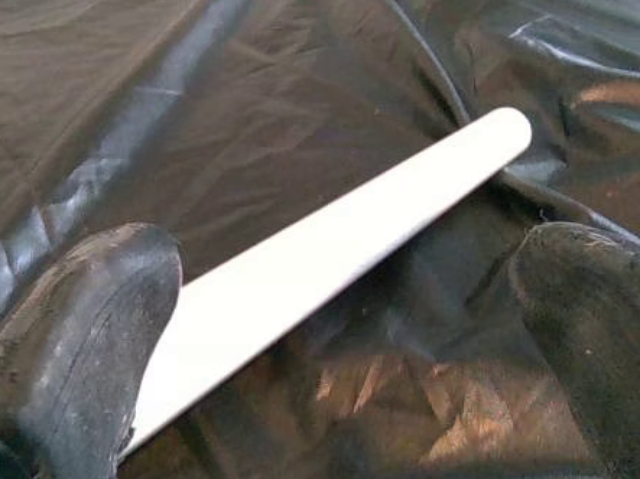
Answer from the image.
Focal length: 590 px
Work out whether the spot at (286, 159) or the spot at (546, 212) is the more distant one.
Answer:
The spot at (286, 159).
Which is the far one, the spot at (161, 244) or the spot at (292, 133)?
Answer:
The spot at (292, 133).
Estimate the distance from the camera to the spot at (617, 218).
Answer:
25.3 cm.
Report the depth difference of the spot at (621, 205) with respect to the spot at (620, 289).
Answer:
18.3 cm.
